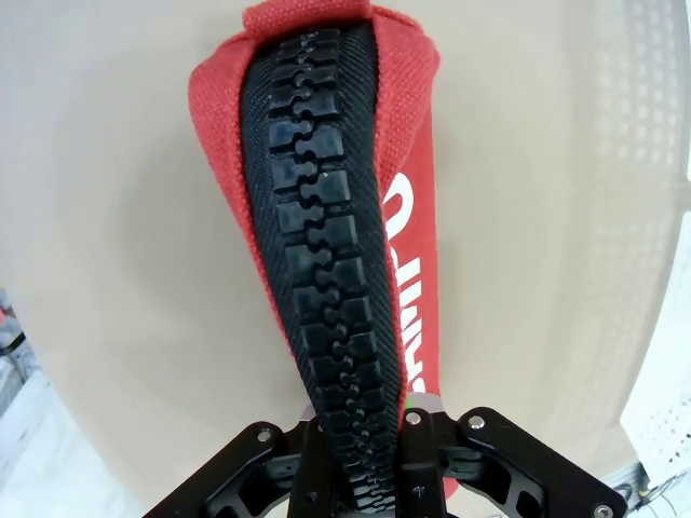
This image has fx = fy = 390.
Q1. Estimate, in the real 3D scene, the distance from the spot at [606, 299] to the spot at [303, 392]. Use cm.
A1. 19.6 cm

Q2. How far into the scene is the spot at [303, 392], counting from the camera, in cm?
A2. 21.8 cm

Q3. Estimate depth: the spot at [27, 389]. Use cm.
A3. 110.3 cm

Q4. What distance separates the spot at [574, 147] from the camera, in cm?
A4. 16.8 cm

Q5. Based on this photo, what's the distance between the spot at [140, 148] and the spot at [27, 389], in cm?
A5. 158.8 cm

